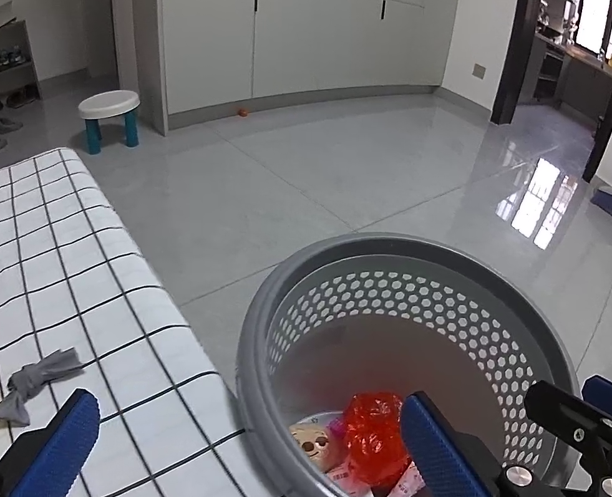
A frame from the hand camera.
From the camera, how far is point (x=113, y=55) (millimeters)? About 2363 mm.
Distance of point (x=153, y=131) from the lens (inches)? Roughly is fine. It's about 60 in away.
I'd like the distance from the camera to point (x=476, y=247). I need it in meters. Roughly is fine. 1.16 m or so.
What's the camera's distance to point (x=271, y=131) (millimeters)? Around 1607 mm.
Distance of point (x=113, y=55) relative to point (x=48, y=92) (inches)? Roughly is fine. I'd say 23 in.
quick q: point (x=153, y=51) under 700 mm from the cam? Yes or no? no
